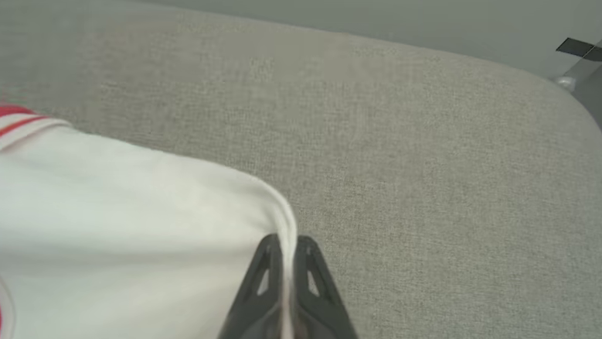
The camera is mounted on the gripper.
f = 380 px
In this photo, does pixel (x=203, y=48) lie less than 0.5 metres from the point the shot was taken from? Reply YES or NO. YES
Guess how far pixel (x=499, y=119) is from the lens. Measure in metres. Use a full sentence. Seen from the camera, pixel (x=499, y=119) lies at a depth of 0.308 metres.
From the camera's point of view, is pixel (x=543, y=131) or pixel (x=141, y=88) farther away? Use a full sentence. Of pixel (x=141, y=88) and pixel (x=543, y=131), the one farther from the camera is pixel (x=543, y=131).
